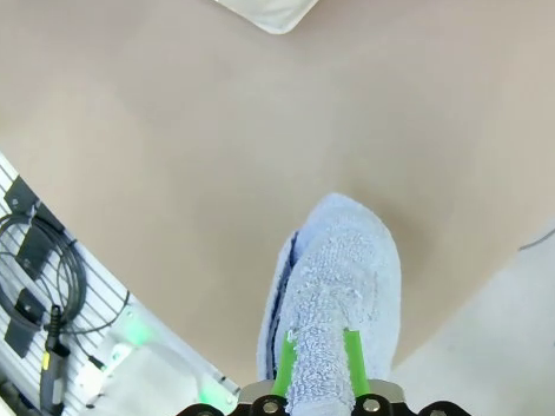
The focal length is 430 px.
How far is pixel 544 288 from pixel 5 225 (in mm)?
1512

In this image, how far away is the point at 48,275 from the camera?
67.5cm

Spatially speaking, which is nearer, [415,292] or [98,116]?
[415,292]

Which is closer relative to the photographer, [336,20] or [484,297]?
[336,20]

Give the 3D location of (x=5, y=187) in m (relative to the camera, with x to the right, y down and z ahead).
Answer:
(-0.503, -0.047, 0.679)

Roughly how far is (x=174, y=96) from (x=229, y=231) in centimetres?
15.5

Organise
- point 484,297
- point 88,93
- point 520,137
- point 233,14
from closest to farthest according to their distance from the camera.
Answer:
point 520,137, point 233,14, point 88,93, point 484,297

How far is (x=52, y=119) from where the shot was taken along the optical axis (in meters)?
0.47

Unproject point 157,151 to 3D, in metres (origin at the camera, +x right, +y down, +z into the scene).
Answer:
(-0.130, -0.062, 0.448)

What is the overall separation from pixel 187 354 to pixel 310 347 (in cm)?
57.7

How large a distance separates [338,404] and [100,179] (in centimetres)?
43.8

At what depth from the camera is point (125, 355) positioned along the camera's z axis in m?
0.63

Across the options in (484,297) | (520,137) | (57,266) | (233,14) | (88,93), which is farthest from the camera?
(484,297)

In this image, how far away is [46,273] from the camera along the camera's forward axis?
2.215 feet

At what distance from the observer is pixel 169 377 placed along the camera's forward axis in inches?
23.61

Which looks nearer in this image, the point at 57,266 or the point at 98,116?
the point at 98,116

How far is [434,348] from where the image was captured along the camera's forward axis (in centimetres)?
132.7

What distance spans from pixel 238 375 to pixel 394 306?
346 millimetres

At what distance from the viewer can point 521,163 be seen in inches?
14.74

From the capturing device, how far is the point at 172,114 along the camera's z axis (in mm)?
439

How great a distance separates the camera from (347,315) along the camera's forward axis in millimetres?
145

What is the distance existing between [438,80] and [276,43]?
0.535ft

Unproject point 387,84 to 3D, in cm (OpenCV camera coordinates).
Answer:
(10.3, -12.1, 39.1)
